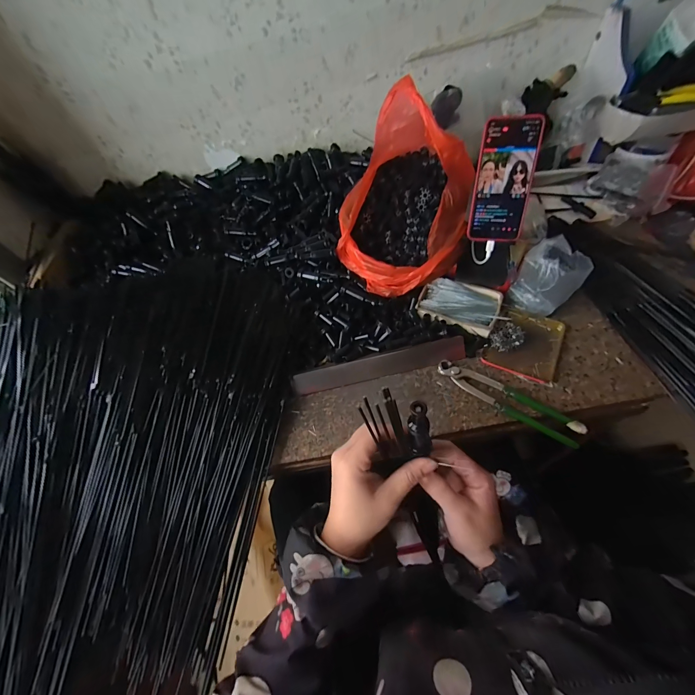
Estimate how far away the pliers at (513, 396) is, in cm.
43.2
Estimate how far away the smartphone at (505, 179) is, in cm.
45.0
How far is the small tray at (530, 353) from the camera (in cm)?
48.5
